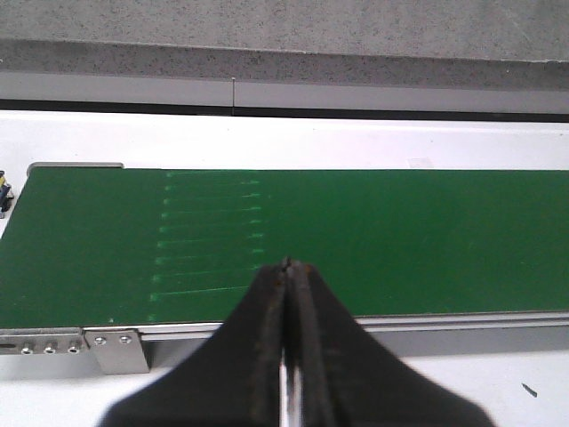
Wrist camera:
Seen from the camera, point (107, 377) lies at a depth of 330 mm.
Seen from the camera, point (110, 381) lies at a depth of 328 mm.
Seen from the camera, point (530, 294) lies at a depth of 330 mm.
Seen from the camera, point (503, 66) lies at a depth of 524 mm.
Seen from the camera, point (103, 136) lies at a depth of 511 mm.
